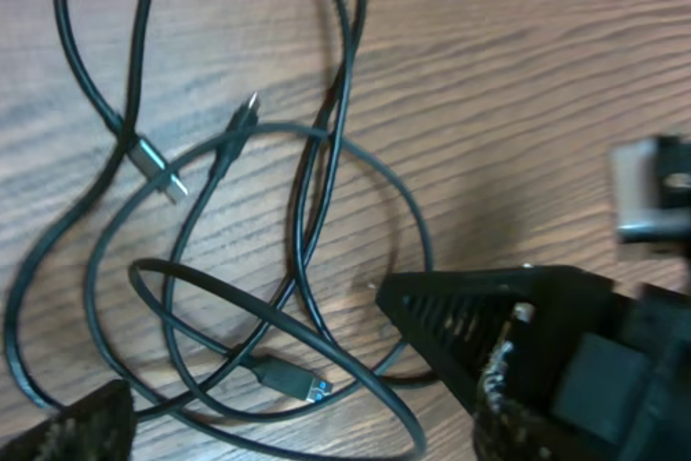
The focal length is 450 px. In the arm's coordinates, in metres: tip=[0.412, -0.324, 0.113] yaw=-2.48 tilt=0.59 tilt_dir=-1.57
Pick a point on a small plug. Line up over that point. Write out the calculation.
Small plug: pixel (291, 380)
Going straight down, the gripper lands at: (209, 320)
Error right in the image ≈ 0.038 m
Error up in the image ≈ -0.029 m
Image right, in the arm's axes = (cos(yaw), sin(yaw)) = (cos(-2.48), sin(-2.48)) = (-0.789, -0.614)
Image up, in the arm's axes = (-sin(yaw), cos(yaw)) = (0.614, -0.789)
Move = error right · image right + error up · image up = 0.038 · (-0.789, -0.614) + (-0.029) · (0.614, -0.789) = (-0.048, 0.000) m
Goal = tip + move = (0.412, -0.324) + (-0.048, 0.000) = (0.364, -0.324) m
Distance to move = √((-0.048)² + 0.000²) = 0.048 m
Lined up before moving (within 0.02 m)? 0.048 ≥ 0.02, so no
